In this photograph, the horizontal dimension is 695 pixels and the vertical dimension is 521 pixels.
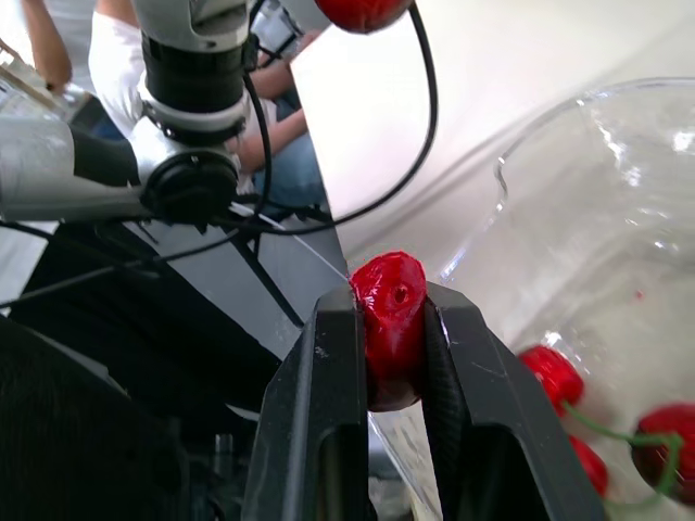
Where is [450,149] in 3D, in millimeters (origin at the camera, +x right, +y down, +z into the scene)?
(73, -82, 309)

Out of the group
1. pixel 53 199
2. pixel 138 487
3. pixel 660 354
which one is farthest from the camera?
pixel 53 199

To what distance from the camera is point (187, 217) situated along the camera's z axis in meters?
0.303

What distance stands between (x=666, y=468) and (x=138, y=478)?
9.02 inches

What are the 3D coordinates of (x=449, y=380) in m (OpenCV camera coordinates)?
(0.015, 0.018, 0.064)

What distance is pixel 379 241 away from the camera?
1.008 ft

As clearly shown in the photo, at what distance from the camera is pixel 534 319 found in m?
0.208

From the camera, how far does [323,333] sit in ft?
0.232

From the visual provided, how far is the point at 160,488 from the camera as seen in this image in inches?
8.90

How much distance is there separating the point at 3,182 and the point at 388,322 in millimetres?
277

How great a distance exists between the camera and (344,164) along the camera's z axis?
1.281ft

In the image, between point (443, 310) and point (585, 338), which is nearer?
point (443, 310)

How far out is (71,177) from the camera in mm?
266

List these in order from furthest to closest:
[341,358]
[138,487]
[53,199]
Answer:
[53,199]
[138,487]
[341,358]

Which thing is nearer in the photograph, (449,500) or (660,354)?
(449,500)

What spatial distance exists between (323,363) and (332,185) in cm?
33.2

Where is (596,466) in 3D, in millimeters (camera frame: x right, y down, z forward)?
(87, 72, 147)

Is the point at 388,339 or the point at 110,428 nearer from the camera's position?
the point at 388,339

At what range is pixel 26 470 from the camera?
0.580 ft

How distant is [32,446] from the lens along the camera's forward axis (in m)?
0.182

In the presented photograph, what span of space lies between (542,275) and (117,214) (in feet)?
0.905

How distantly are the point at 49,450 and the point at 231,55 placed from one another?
221mm
